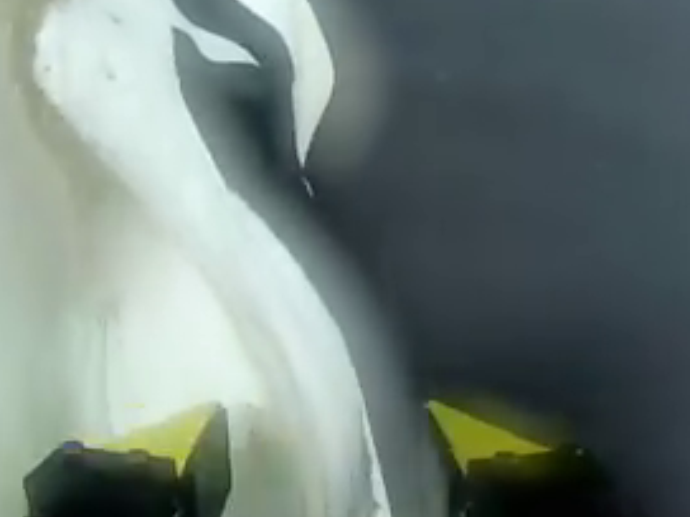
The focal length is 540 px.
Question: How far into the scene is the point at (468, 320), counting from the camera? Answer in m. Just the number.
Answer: 0.161

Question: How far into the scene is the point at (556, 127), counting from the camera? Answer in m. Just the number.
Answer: 0.170

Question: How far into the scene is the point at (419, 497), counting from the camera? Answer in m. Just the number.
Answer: 0.139

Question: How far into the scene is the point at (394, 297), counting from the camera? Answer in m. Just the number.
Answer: 0.163

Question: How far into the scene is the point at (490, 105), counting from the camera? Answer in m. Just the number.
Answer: 0.172

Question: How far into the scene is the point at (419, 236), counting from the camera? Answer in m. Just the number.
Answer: 0.165

